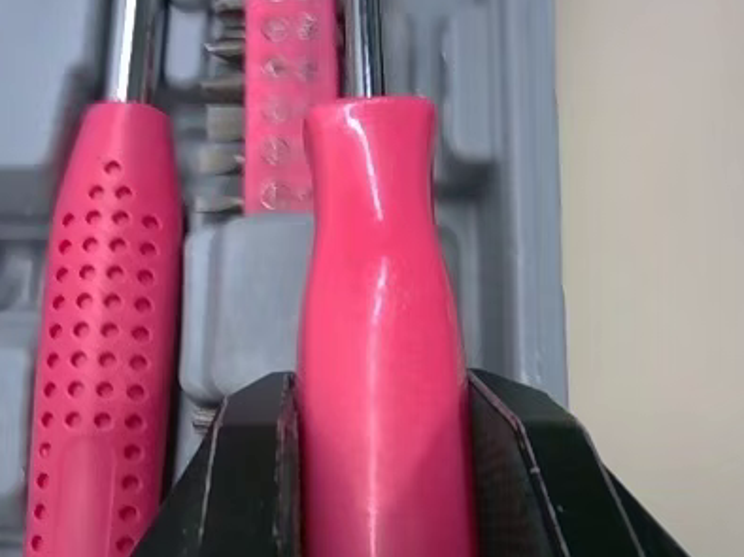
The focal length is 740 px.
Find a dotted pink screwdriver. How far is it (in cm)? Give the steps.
Location: (89, 420)
Endpoints: (43, 318), (175, 334)
Apparent size = √((175 − 43)² + (334 − 318)²) = 133 px
Actual size ≈ 2.0 cm
Distance = focal length × actual size ÷ apparent size = 740 × 2.0 ÷ 133 = 11.1 cm
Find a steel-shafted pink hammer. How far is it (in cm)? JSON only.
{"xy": [384, 270], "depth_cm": 9.0}
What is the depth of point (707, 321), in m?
0.13
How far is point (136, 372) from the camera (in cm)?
10.9
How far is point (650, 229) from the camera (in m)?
0.13
